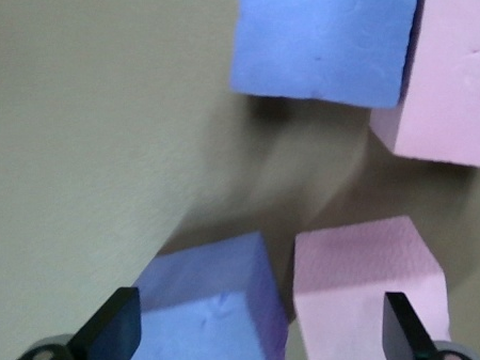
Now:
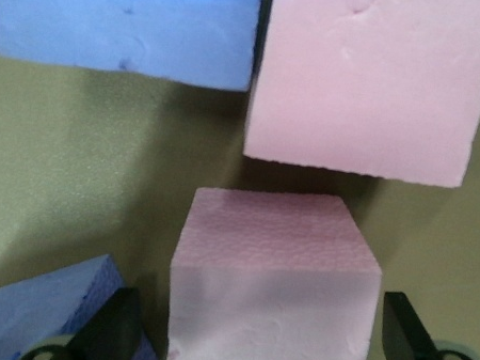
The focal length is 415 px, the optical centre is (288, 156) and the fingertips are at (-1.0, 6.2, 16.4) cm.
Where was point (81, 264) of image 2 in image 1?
[237, 238]
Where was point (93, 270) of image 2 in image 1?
[246, 244]
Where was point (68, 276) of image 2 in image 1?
[226, 247]
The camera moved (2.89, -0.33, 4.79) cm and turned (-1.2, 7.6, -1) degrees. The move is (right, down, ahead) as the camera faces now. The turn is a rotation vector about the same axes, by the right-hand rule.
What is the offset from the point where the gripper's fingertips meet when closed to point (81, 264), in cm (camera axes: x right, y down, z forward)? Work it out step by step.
Match in image 1: (237, 238)
Lens distortion: small
Without the rotation = (237, 238) rotated by (1.2, -7.6, 1) degrees = (179, 230)
Parallax in x = 179 − 81 = 98 px
Pixels from centre = 179 − 288 = -109 px
Depth = (focal length × move right − pixels from centre × move ahead) / parallax = (415 × 2.89 − (-109) × 4.79) / 98 = (1199.35 − (-522.11)) / 98 = 1721.46 / 98 = 17.6 cm
Right of the camera = (x − centre x) × depth / focal length = (81 − 288) × 17.6 / 415 = -8.8 cm
Down from the camera = (y − centre y) × depth / focal length = (264 − 156) × 17.6 / 415 = 4.6 cm
Offset = (right, down, depth) − fingertips = (-8.8, 4.6, 17.6) − (-1.0, 6.2, 16.4) = (-7.8, -1.6, 1.2) cm
Between the fingers? no
